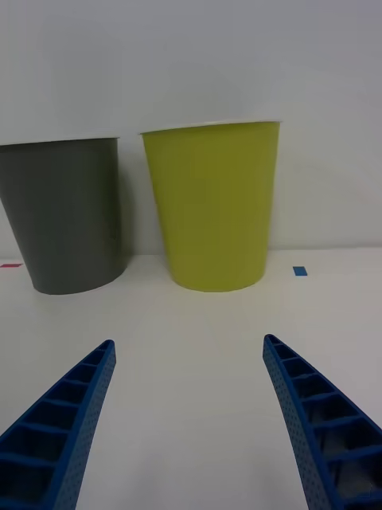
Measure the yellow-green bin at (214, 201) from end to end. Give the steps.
Actual size ≈ 23.0 cm
Edge pixels: (210, 123), (220, 290)
Size in pixels = √((220 - 210)² + (290 - 123)²) = 167 px
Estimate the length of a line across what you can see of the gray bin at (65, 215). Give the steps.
Actual size ≈ 23.0 cm
Edge pixels: (56, 141), (66, 293)
Size in pixels = √((66 - 56)² + (293 - 141)²) = 152 px
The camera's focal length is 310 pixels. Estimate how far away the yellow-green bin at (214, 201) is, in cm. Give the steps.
Depth = focal length · actual size / size in pixels = 310 · 23.0 / 167 = 42.7 cm
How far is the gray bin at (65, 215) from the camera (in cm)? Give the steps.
Depth = focal length · actual size / size in pixels = 310 · 23.0 / 152 = 46.9 cm
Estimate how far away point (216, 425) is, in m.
0.25
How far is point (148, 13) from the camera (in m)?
0.48
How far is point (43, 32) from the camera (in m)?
0.51
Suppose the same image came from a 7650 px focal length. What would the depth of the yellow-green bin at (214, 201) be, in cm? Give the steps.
Depth = focal length · actual size / size in pixels = 7650 · 23.0 / 167 = 1053.6 cm
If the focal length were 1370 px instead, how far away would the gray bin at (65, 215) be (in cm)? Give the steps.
Depth = focal length · actual size / size in pixels = 1370 · 23.0 / 152 = 207.3 cm
